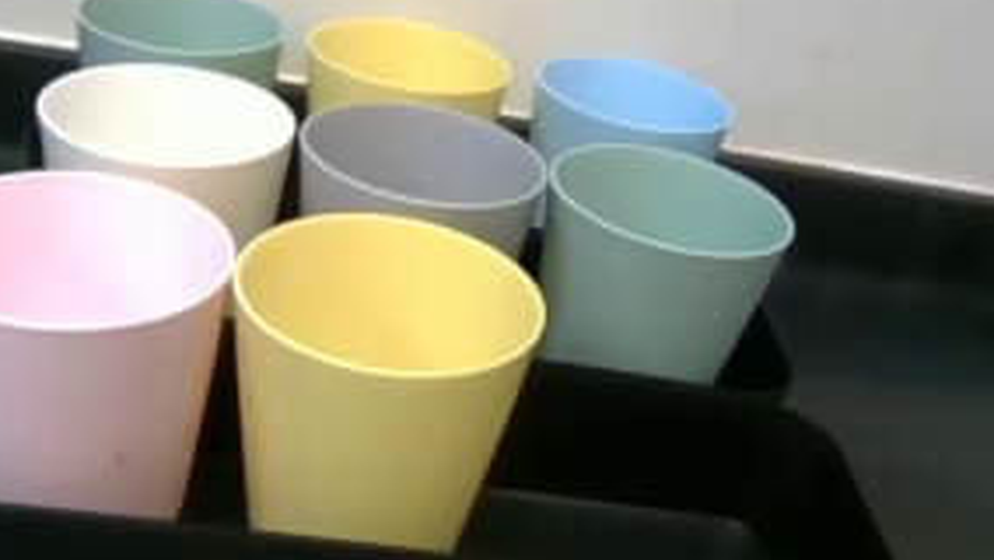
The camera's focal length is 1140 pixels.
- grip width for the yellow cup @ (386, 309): 0.06m
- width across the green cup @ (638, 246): 0.07m
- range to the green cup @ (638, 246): 0.32m
